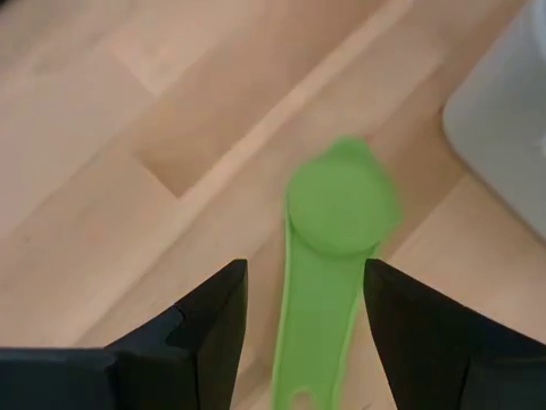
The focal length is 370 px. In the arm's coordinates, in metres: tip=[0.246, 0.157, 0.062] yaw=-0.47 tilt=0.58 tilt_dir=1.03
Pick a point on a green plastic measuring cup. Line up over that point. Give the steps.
Green plastic measuring cup: at (341, 210)
Spot straight below the gripper: (288, 280)
Gap right in the image ≈ 0.024 m
Gap up in the image ≈ 0.031 m
Image right, in the arm's axes = (cos(yaw), sin(yaw)) = (cos(-0.47), sin(-0.47)) = (0.892, -0.453)
Image up, in the arm's axes = (-sin(yaw), cos(yaw)) = (0.453, 0.892)
Move = gap right * image right + gap up * image up = 0.024 * (0.892, -0.453) + 0.031 * (0.453, 0.892) = (0.035, 0.017) m
Goal = tip + move = (0.246, 0.157) + (0.035, 0.017) = (0.281, 0.174) m
Length of the move = sqrt(0.035^2 + 0.017^2) = 0.039 m
Lined up to begin with (within 0.02 m)? 0.039 >= 0.02, so no
